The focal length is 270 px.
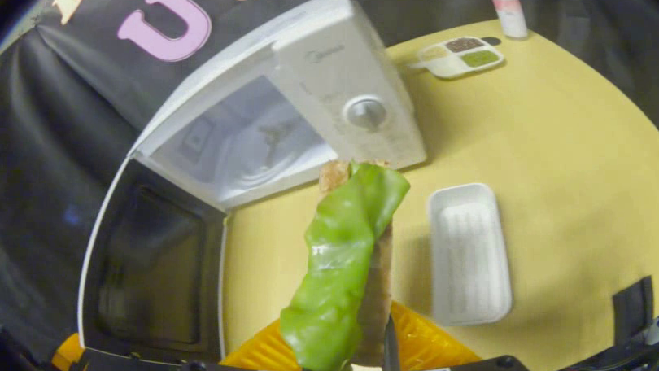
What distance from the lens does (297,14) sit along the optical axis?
289mm

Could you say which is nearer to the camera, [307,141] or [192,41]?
[307,141]

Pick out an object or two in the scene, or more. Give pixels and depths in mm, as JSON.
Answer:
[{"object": "table", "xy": [556, 165], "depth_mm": 234}, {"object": "food", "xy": [341, 271], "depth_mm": 98}, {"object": "microwave", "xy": [281, 109], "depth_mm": 542}, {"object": "white tray", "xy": [470, 254], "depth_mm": 241}]

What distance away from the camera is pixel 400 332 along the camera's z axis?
0.099 metres

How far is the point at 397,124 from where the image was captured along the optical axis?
0.285 metres

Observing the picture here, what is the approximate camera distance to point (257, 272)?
40.2cm

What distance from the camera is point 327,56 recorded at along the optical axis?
0.212 m

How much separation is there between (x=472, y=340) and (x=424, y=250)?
0.134 meters

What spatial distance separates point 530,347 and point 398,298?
0.561 ft

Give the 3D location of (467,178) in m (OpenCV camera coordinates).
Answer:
(0.177, -0.012, 0.303)

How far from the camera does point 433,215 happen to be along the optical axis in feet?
0.897

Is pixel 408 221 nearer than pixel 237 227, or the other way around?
pixel 408 221

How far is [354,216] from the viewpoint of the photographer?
4.15 inches

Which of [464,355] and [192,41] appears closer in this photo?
[464,355]

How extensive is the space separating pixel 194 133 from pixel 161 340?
0.458 meters

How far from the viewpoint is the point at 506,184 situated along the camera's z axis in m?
0.267

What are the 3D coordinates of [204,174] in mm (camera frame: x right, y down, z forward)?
(-252, -27, 484)

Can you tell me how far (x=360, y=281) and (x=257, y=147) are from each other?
483mm
